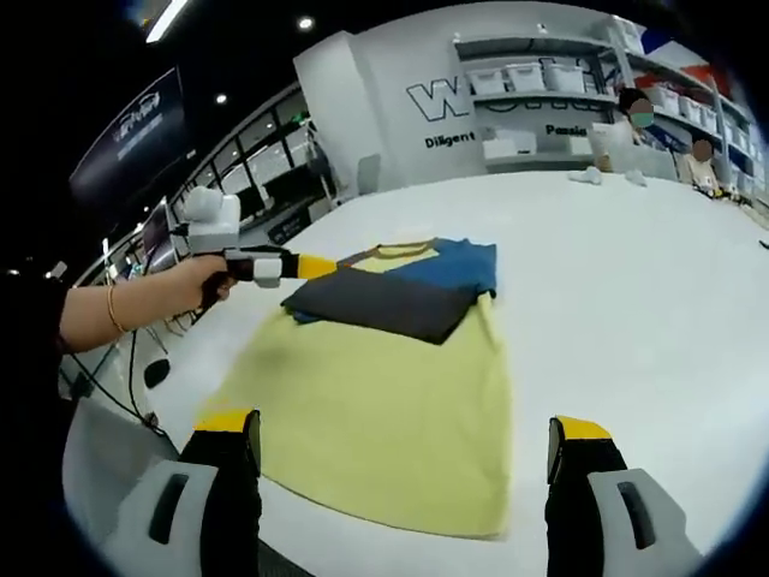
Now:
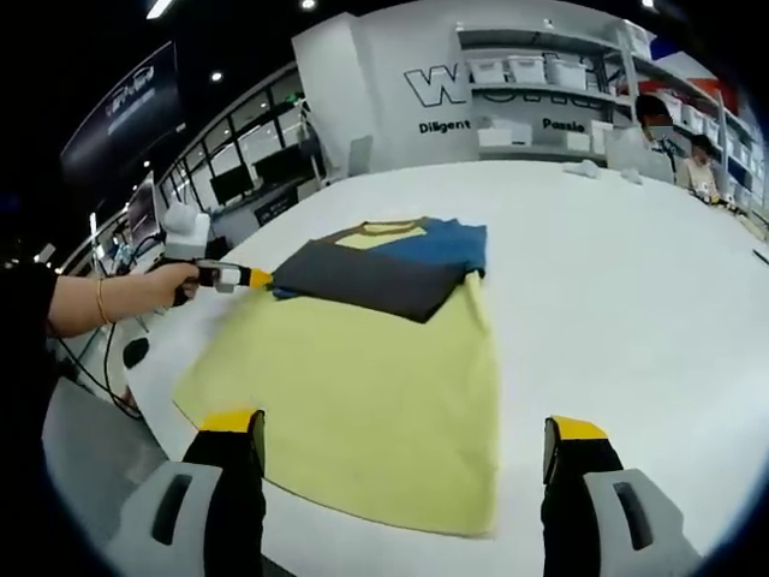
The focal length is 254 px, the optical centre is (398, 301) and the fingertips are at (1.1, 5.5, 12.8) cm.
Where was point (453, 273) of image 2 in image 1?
[466, 295]
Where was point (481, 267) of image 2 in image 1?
[492, 288]
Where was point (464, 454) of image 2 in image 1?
[477, 465]
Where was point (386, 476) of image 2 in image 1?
[404, 486]
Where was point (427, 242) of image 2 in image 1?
[439, 264]
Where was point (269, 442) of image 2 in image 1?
[277, 448]
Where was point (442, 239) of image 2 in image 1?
[454, 261]
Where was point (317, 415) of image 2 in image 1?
[339, 431]
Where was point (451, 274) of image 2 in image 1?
[464, 296]
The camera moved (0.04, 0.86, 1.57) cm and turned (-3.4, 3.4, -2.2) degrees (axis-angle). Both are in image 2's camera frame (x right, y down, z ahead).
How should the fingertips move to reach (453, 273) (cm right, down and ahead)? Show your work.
In image 1: (466, 295)
Lens distortion: small
Corrected for the turn = (466, 295) rotated by (3.4, -3.4, 2.2) degrees = (451, 282)
Parallax in y = 282 - 273 = 9 px, too small to triangulate
Depth ≈ 27.9 cm
Right of the camera = (x - centre x) * depth / focal length = (453 - 398) * 27.9 / 254 = 6.0 cm
Down from the camera = (y - centre y) * depth / focal length = (273 - 301) * 27.9 / 254 = -3.1 cm
From the fingertips = (right, down, depth) - fingertips = (6.0, -3.1, 27.9) - (1.1, 5.5, 12.8) = (4.9, -8.6, 15.1) cm
Would the fingertips close on that exact spot? no
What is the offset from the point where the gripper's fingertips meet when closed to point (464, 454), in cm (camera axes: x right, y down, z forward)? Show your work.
In image 1: (477, 465)
Lens distortion: too large to triangulate
Depth ≈ 13.6 cm
Right of the camera ≈ 4.2 cm
Down from the camera ≈ 9.7 cm
From the fingertips = (right, down, depth) - fingertips = (4.2, 9.7, 13.6) - (1.1, 5.5, 12.8) = (3.1, 4.2, 0.8) cm
Would the fingertips close on that exact spot? no
